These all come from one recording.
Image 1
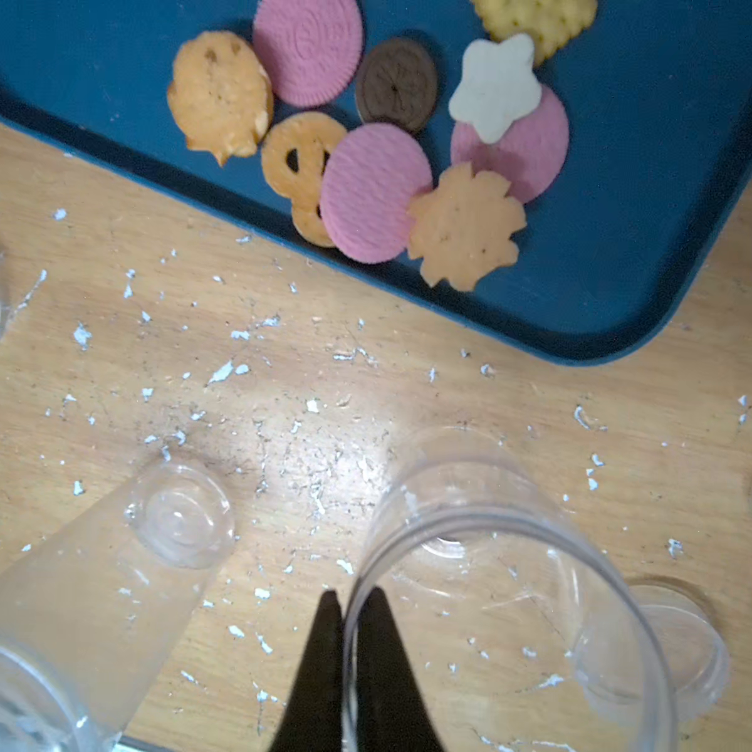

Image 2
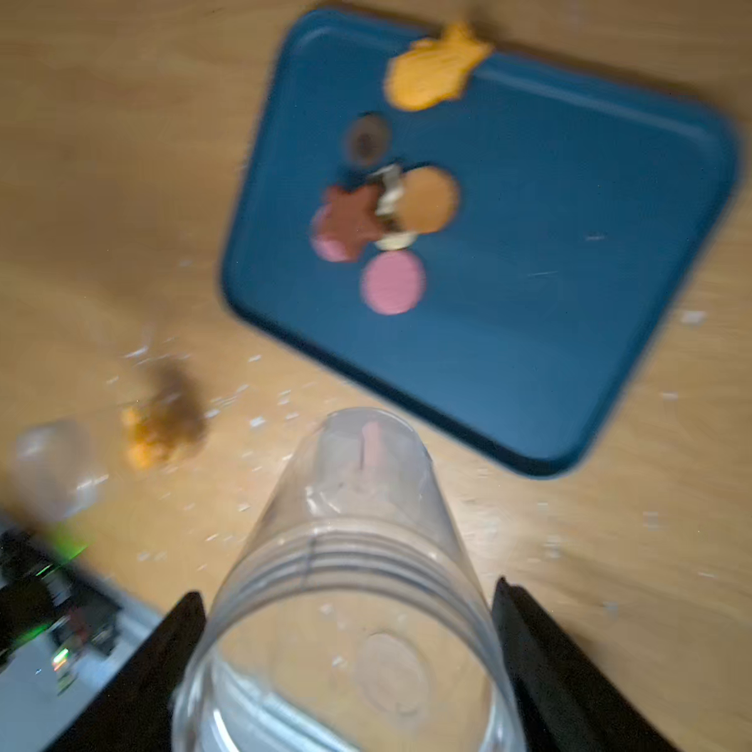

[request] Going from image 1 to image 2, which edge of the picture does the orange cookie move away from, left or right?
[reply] left
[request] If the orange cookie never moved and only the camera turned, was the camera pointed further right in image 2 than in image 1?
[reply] no
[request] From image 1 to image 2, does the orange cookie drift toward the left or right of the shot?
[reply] right
